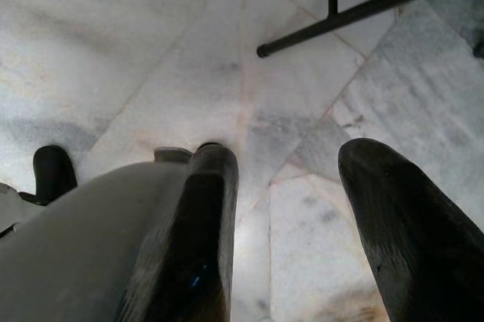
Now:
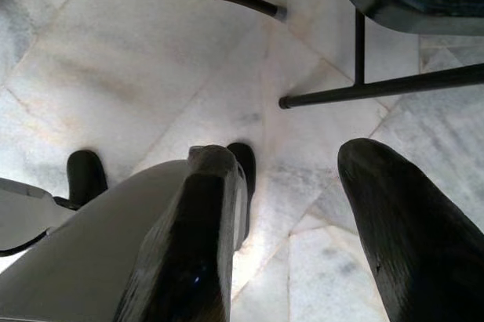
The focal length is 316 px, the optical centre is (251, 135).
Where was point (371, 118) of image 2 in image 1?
[349, 67]
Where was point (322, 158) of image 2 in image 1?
[301, 107]
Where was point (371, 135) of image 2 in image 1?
[349, 84]
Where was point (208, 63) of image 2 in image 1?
[185, 13]
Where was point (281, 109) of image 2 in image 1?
[259, 57]
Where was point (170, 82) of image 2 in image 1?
[147, 33]
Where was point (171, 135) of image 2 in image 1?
[149, 86]
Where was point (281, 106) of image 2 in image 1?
[259, 55]
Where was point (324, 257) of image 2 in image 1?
[304, 206]
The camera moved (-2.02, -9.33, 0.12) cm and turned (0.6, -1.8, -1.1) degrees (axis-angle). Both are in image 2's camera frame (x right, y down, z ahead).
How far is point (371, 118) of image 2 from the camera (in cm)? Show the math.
Match in image 1: (349, 67)
Lens distortion: small
Corrected for the turn = (349, 67) rotated by (-0.6, 1.8, 1.1) degrees = (361, 72)
Parallax in y = 72 - 118 = -46 px
Pixels from centre = 72 - 135 = -63 px
Depth = (focal length · move down - pixels from centre · move ahead) / parallax = (316 · (-9.33) - (-63) · 0.12) / (-46) = (-2948.28 - (-7.56)) / (-46) = -2940.72 / (-46) = 63.9 cm
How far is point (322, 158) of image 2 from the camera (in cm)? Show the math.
Match in image 1: (301, 107)
Lens distortion: small
Corrected for the turn = (301, 107) rotated by (-0.6, 1.8, 1.1) degrees = (312, 111)
Parallax in y = 111 - 158 = -47 px
Pixels from centre = 111 - 135 = -24 px
Depth = (focal length · move down - pixels from centre · move ahead) / parallax = (316 · (-9.33) - (-24) · 0.12) / (-47) = (-2948.28 - (-2.88)) / (-47) = -2945.4 / (-47) = 62.7 cm
